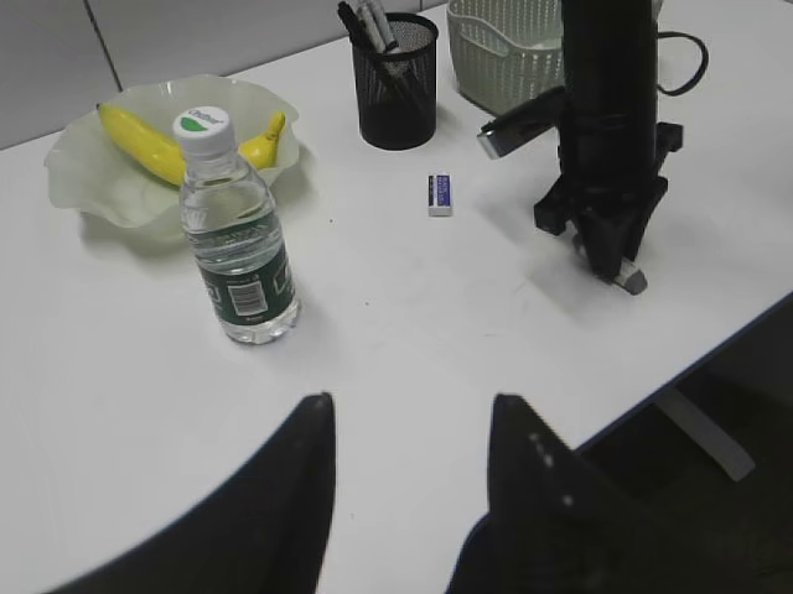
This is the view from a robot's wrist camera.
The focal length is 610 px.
Depth estimate for the small eraser at (439, 193), please. (in mm) No need to be exact.
538 mm
How far must the arm move sideways so the gripper is aligned with the small eraser at (439, 193)? (in mm) No need to be exact.
32 mm right
